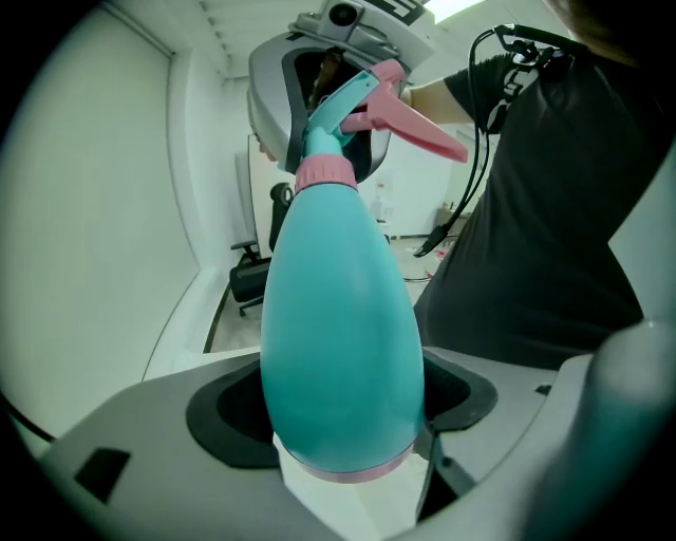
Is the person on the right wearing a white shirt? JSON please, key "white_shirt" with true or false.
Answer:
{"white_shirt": false}
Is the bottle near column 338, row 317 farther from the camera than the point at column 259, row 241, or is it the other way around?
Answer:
The point at column 259, row 241
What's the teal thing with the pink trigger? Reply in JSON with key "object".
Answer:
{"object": "spray bottle"}
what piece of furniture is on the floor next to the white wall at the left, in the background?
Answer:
a black office chair
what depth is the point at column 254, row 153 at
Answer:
Around 1.52 m
